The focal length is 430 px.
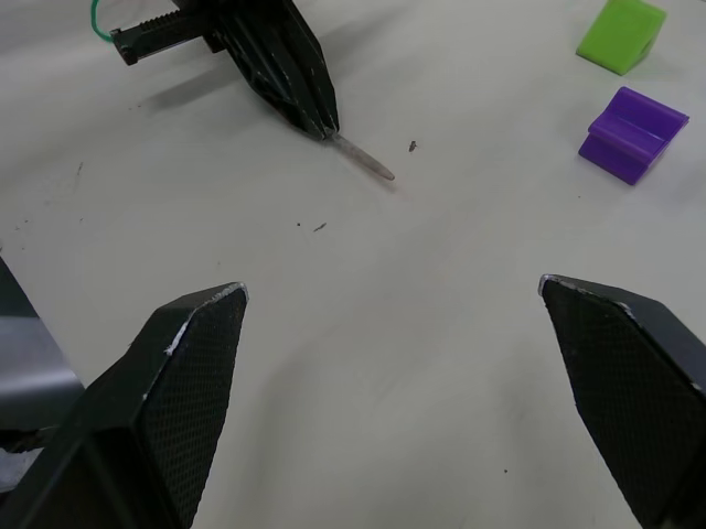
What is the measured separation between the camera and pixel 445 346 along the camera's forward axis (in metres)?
0.15

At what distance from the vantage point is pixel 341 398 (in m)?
0.14

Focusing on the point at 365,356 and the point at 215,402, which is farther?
the point at 365,356

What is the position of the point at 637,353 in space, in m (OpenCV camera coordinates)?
(0.045, 0.015, 0.068)

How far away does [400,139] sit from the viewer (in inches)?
8.23

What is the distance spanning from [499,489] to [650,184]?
0.509 ft

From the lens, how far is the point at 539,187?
191mm

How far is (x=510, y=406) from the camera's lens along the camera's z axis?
0.421 feet

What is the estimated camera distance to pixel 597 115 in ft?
0.71

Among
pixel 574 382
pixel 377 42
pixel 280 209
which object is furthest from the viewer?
pixel 377 42

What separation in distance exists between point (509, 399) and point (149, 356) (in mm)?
106

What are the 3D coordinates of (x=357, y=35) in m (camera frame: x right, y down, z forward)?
(0.003, -0.134, 0.255)

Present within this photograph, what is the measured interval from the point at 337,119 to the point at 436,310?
0.10 meters

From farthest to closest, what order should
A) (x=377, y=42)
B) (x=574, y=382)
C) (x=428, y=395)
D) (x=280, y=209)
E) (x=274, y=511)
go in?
(x=377, y=42) → (x=280, y=209) → (x=428, y=395) → (x=274, y=511) → (x=574, y=382)

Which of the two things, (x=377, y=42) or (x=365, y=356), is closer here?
(x=365, y=356)

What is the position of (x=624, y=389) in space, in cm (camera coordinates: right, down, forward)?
(4.6, 2.2, 7.2)

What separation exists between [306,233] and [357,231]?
2.2 centimetres

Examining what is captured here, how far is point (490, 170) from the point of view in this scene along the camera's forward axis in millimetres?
197

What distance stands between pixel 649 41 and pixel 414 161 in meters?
0.14

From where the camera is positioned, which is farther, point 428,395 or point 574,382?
point 428,395

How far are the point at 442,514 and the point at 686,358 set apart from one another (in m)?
0.08

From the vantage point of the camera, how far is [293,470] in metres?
0.13

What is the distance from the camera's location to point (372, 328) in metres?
0.16
